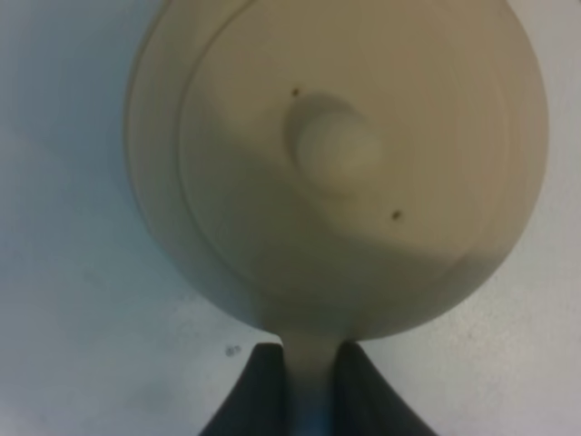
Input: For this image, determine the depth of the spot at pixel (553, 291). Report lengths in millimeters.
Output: Close to 172 millimeters.
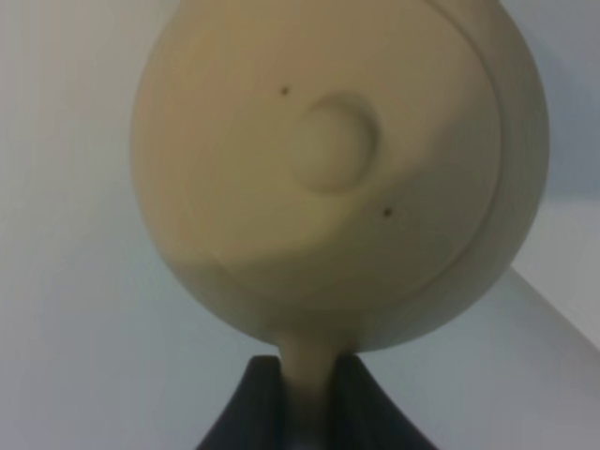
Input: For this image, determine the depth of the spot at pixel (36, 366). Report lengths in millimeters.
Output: Close to 268 millimeters.
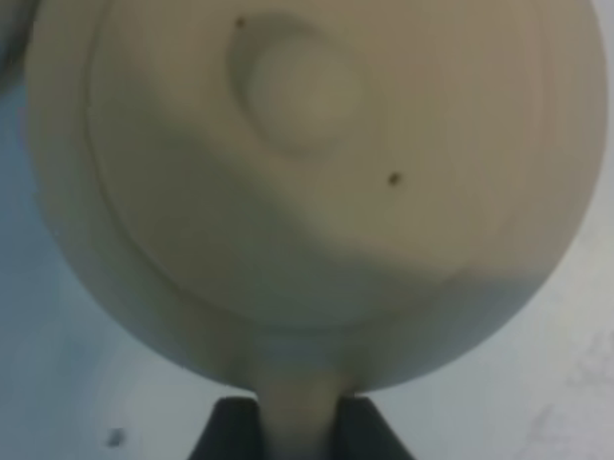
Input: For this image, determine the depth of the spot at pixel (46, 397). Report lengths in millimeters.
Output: Close to 240 millimeters.
